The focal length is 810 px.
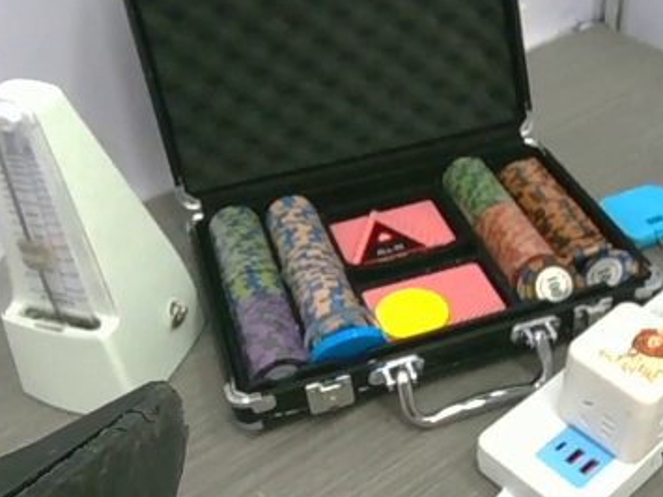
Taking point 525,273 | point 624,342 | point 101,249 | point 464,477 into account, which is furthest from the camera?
point 525,273

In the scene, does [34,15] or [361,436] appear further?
[34,15]

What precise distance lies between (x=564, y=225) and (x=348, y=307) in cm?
17.7

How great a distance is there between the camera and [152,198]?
74.0 centimetres

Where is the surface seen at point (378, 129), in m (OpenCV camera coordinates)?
(0.041, -0.097, 0.679)

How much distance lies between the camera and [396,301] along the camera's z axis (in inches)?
21.71

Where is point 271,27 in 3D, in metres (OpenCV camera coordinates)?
(-0.043, -0.167, 0.642)

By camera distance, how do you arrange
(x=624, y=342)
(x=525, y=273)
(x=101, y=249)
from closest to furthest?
1. (x=624, y=342)
2. (x=101, y=249)
3. (x=525, y=273)

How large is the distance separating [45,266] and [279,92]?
23.9 cm

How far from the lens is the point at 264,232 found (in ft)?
2.089

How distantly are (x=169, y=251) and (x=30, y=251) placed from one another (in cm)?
9.1

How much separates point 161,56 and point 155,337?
21.7 cm

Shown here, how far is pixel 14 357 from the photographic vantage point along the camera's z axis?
59.8 cm

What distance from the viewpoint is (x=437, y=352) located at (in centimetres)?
50.4

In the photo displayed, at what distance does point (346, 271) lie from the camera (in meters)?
0.596

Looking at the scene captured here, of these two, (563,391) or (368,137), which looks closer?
(563,391)

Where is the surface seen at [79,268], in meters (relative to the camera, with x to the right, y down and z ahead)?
(-0.145, 0.013, 0.495)

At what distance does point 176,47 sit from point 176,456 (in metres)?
0.525

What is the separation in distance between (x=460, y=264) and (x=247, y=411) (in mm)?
200

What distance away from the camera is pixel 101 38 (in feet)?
2.251

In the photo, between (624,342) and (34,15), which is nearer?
(624,342)

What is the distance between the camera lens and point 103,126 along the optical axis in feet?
2.355

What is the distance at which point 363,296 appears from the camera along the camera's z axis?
581mm
